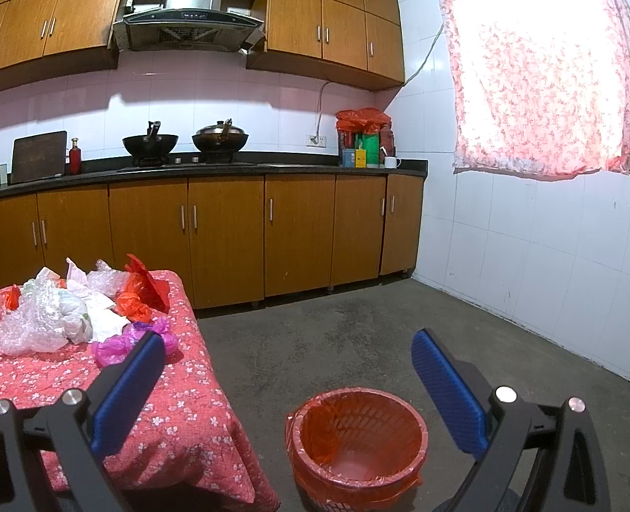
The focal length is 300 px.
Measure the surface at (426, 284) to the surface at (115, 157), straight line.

Around 2.27 m.

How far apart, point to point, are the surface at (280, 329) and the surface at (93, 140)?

Around 1.61 m.

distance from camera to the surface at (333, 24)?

Around 1.53 m.

